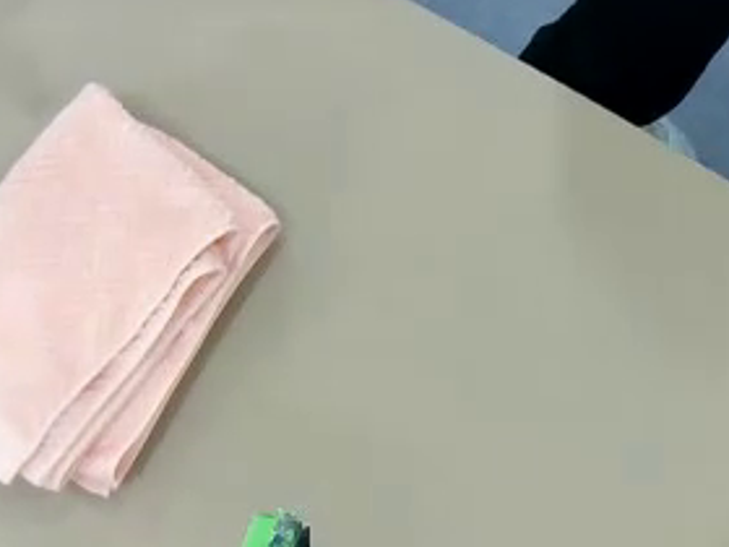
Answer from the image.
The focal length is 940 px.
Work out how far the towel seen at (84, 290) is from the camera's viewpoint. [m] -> 0.668 m
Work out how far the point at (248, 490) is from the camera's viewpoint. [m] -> 0.678 m
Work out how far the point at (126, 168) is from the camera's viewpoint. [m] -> 0.686 m
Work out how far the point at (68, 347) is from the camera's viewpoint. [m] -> 0.657 m
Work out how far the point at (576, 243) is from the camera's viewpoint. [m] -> 0.713 m
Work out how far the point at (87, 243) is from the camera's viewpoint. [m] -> 0.678 m
